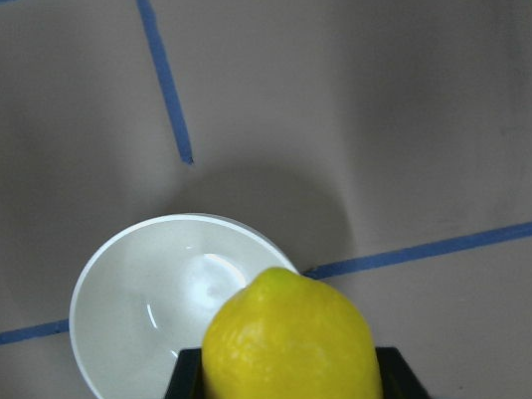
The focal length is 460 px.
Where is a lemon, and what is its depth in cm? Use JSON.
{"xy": [292, 371], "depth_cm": 12.5}
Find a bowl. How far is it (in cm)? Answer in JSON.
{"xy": [150, 290], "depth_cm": 33.5}
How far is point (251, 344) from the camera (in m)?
0.131
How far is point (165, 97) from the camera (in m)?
0.315
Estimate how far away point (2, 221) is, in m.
0.348
